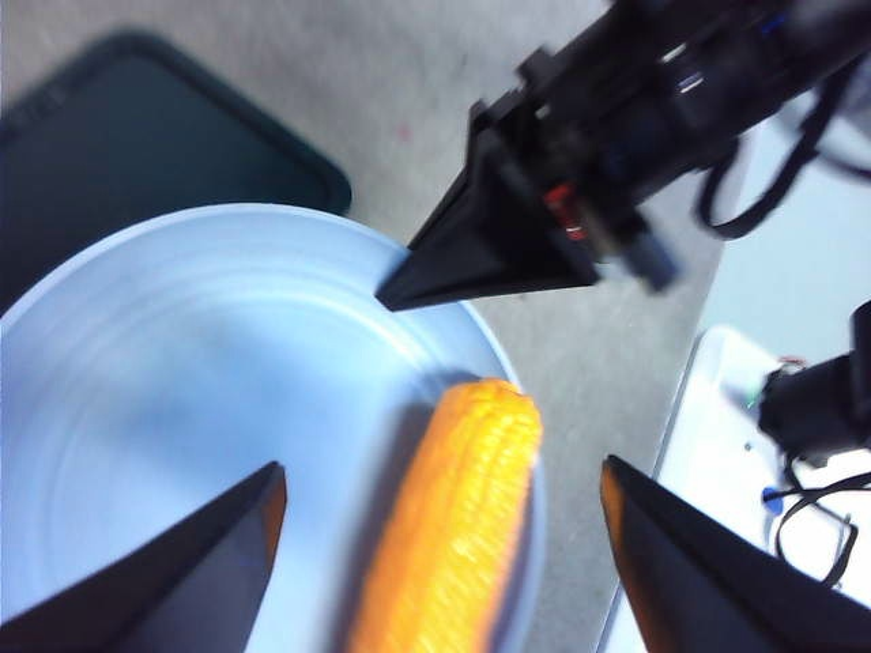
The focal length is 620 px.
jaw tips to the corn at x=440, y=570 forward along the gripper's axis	7 cm
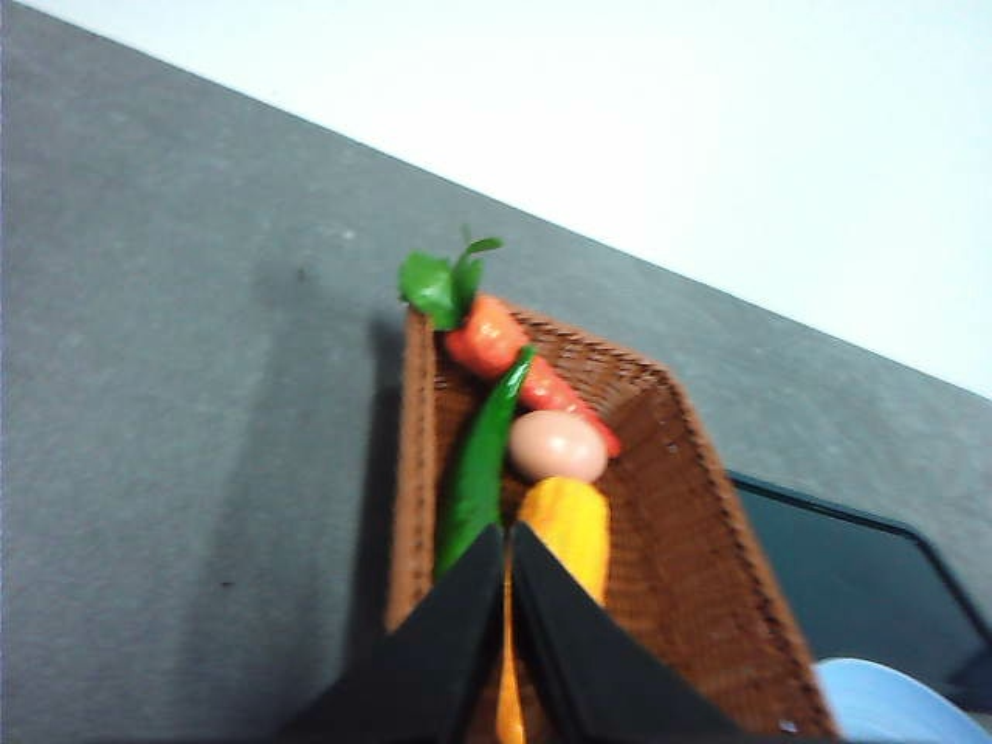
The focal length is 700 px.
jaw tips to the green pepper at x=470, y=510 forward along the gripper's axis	18 cm
